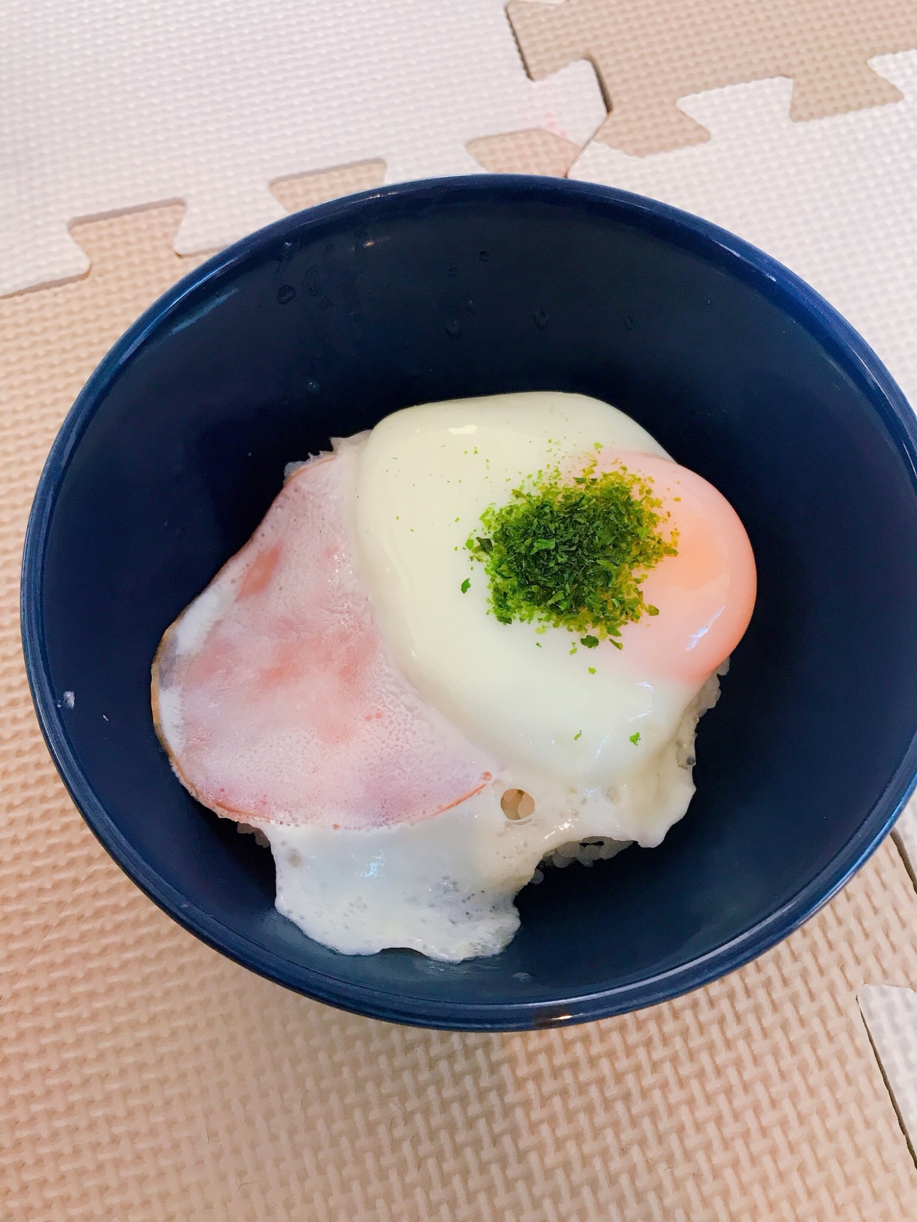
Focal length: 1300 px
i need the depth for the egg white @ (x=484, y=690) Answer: Somewhere near 7.9 inches.
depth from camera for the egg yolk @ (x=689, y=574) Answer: Looks like 8.0 inches.
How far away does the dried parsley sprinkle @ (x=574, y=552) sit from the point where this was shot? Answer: It's roughly 7.8 inches from the lens.
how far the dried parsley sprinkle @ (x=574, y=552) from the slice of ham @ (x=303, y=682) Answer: 2.1 inches or so.
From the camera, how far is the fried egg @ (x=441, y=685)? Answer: 8.0 inches, roughly.
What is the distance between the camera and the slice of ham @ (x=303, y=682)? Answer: 8.6 inches.
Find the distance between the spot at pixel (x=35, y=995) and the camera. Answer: It's 8.9 inches away.
